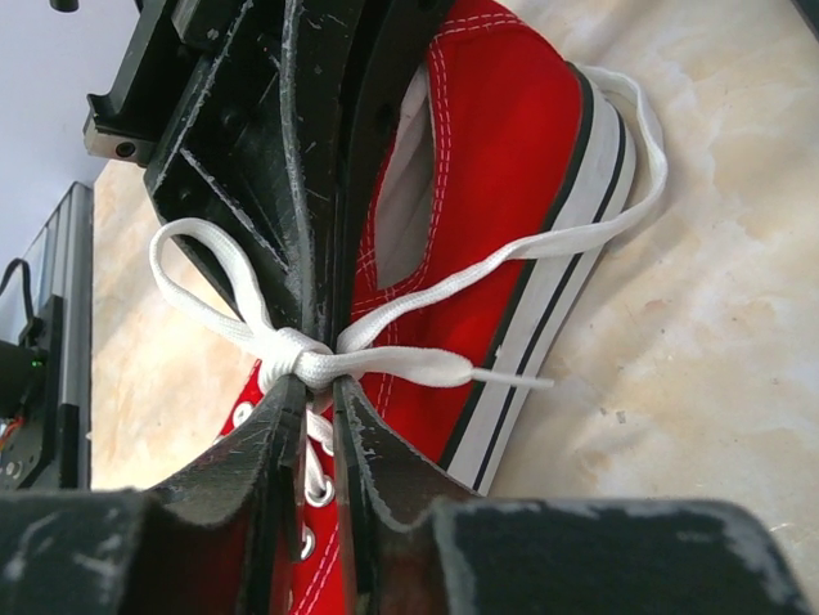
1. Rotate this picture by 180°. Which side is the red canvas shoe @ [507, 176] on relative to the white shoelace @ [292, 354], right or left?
left
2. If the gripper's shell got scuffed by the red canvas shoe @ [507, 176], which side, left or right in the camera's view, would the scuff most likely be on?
right
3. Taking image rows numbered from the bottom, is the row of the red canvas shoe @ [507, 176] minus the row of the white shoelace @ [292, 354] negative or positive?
positive
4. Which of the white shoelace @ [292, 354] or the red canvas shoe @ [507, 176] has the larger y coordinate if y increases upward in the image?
the red canvas shoe
